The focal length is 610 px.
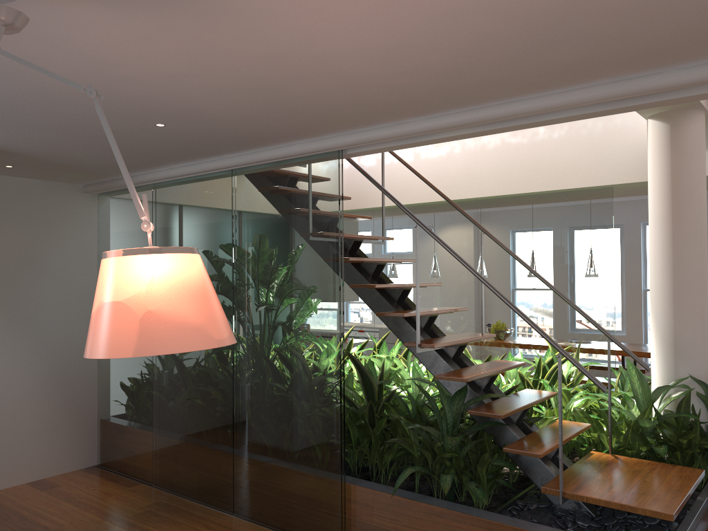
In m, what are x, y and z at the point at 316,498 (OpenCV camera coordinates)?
(-0.22, 1.35, 3.57)

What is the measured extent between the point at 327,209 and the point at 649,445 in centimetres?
231

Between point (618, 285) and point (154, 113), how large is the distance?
8.19 metres

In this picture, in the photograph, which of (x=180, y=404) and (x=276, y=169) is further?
(x=180, y=404)

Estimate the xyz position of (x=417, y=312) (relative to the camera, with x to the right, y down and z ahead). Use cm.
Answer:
(36, 26, 342)

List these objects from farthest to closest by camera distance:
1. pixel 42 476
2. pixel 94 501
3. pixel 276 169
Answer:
pixel 42 476 > pixel 94 501 > pixel 276 169

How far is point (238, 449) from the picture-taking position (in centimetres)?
399

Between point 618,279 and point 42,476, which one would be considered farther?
point 618,279

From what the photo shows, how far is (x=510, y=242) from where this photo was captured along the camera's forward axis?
5.47 metres

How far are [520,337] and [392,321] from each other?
6.52 feet

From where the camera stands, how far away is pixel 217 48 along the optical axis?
6.86 ft

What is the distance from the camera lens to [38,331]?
4795 millimetres

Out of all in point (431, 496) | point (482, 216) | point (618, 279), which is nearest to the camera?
point (431, 496)

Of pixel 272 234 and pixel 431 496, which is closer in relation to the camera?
pixel 431 496

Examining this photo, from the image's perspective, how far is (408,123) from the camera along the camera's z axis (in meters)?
3.07

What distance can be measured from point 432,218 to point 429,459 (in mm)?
3090

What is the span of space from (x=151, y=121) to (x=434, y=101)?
1.40 metres

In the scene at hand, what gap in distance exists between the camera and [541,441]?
3225 mm

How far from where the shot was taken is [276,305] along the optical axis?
12.4ft

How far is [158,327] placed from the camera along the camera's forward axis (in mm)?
1334

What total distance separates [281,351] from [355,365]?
0.52 m

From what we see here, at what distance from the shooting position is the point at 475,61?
2248mm

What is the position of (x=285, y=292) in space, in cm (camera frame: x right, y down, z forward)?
(-42, 16, 374)
